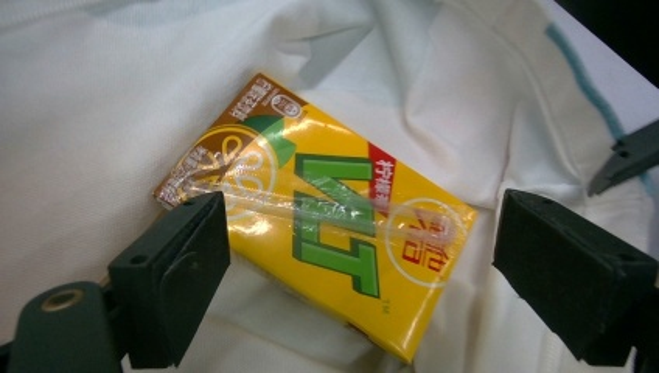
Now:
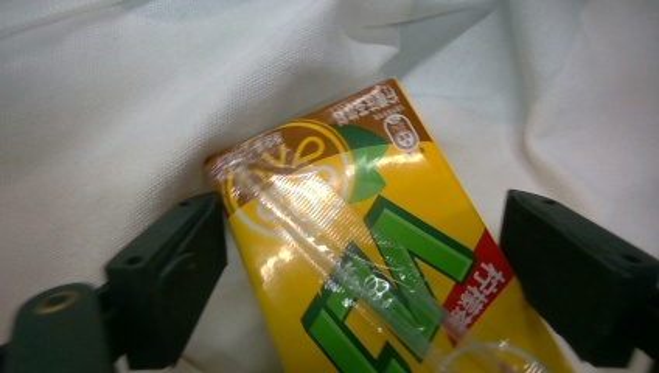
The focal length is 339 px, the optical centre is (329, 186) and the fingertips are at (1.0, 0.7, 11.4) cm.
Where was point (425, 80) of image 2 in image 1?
[331, 79]
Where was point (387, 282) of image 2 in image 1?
[330, 203]
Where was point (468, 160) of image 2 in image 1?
[370, 133]
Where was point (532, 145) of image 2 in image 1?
[410, 119]
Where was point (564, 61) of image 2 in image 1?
[423, 62]
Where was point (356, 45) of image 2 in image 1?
[282, 56]
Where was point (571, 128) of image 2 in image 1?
[433, 106]
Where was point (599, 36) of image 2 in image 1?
[441, 45]
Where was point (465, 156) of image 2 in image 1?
[368, 130]
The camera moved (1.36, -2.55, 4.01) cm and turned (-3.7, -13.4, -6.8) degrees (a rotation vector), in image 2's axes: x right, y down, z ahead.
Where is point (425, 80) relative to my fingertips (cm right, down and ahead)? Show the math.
In image 1: (331, 79)
Lens distortion: small
With the camera's turn undone = (331, 79) rotated by (3.7, 13.4, 6.8) degrees = (428, 56)
Disparity in y = 56 - 80 = -24 px
Pixels from centre = 56 - 186 = -130 px
Depth = (focal length * move down - pixels from centre * move ahead) / disparity = (339 * (-2.55) - (-130) * 4.01) / (-24) = (-864.45 - (-521.3)) / (-24) = -343.15 / (-24) = 14.3 cm
Right of the camera = (x - centre x) * depth / focal length = (425 - 329) * 14.3 / 339 = 4.0 cm
Down from the camera = (y - centre y) * depth / focal length = (80 - 186) * 14.3 / 339 = -4.5 cm
From the fingertips = (right, down, depth) - fingertips = (4.0, -4.5, 14.3) - (1.0, 0.7, 11.4) = (3.0, -5.2, 2.9) cm
Between the fingers? no
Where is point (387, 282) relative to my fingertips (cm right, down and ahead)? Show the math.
In image 1: (330, 203)
Lens distortion: small
With the camera's turn undone = (330, 203) rotated by (3.7, 13.4, 6.8) degrees = (410, 186)
Disparity in y = 186 - 282 = -96 px
Pixels from centre = 186 - 186 = 0 px
Depth = (focal length * move down - pixels from centre * move ahead) / disparity = (339 * (-2.55) - 0 * 4.01) / (-96) = (-864.45 - 0) / (-96) = -864.45 / (-96) = 9.0 cm
Right of the camera = (x - centre x) * depth / focal length = (387 - 329) * 9.0 / 339 = 1.5 cm
Down from the camera = (y - centre y) * depth / focal length = (282 - 186) * 9.0 / 339 = 2.5 cm
From the fingertips = (right, down, depth) - fingertips = (1.5, 2.5, 9.0) - (1.0, 0.7, 11.4) = (0.5, 1.8, -2.4) cm
Between the fingers? maybe
